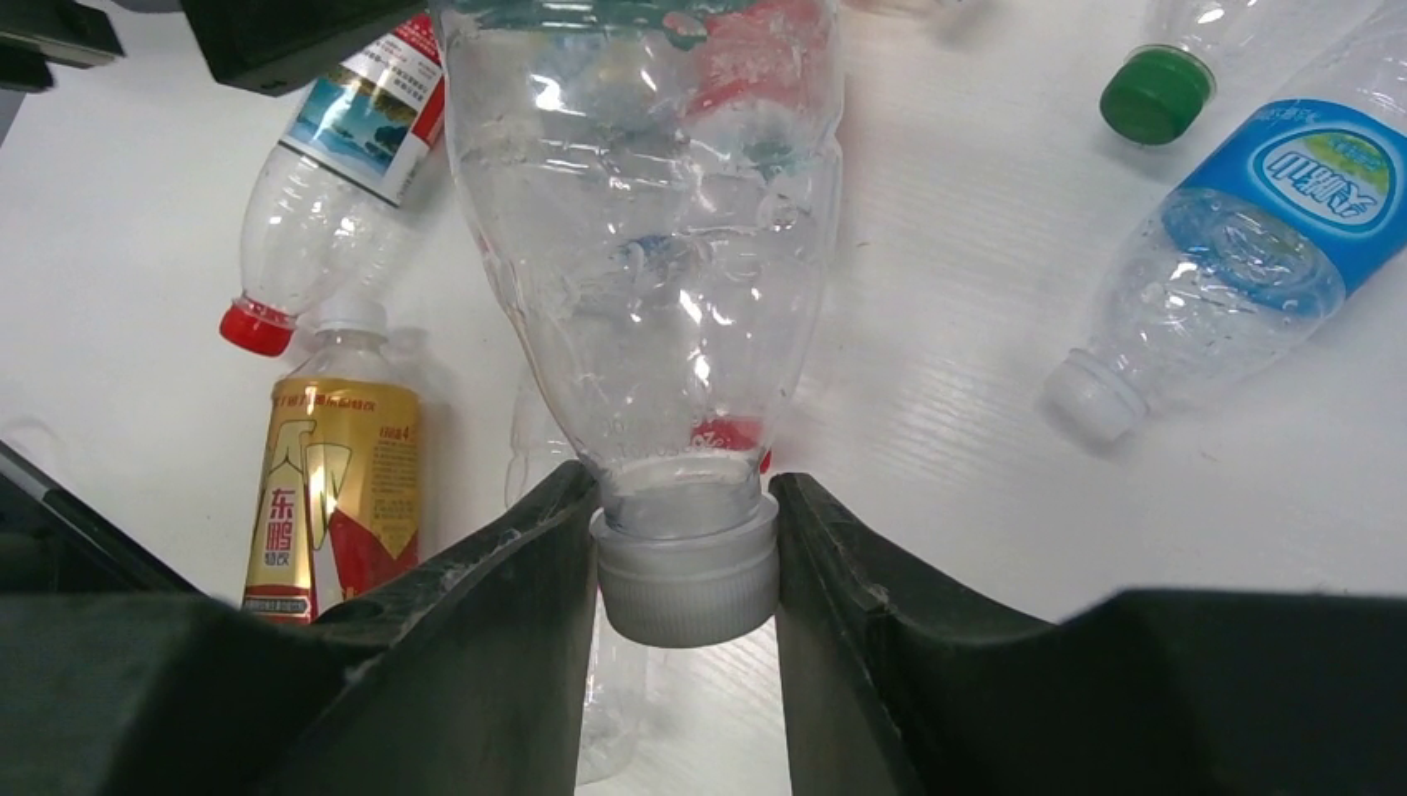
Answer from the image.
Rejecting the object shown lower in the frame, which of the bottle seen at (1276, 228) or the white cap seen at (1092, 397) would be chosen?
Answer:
The bottle
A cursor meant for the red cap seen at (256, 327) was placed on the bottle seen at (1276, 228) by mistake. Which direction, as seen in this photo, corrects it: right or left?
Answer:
Left
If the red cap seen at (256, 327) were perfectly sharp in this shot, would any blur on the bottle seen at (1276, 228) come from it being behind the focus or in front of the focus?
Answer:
In front of the focus
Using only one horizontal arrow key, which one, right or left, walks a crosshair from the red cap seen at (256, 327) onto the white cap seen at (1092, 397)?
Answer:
Right
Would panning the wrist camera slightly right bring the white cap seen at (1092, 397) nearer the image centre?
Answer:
Yes
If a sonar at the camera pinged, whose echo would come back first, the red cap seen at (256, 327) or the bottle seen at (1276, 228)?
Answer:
The bottle
